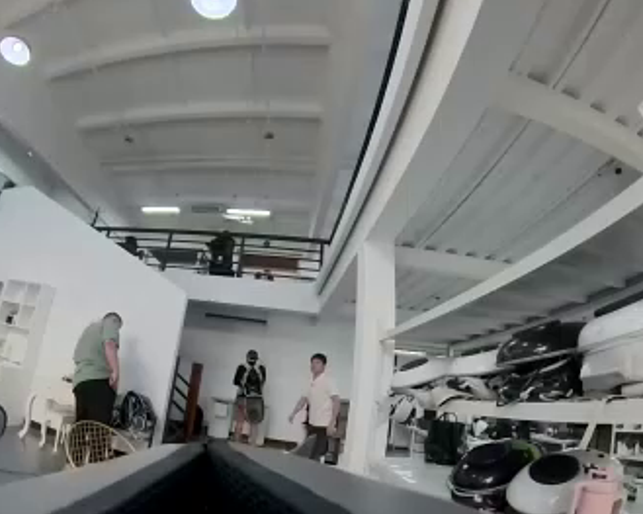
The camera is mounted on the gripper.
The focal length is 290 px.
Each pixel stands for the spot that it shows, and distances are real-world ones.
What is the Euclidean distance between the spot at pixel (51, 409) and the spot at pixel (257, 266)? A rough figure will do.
3.8 m
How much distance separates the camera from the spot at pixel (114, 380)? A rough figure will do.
2.0 m
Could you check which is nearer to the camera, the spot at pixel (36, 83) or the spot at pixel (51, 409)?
The spot at pixel (51, 409)
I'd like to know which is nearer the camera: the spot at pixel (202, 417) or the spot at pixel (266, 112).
The spot at pixel (202, 417)
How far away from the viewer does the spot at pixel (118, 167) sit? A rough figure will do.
6.0 m
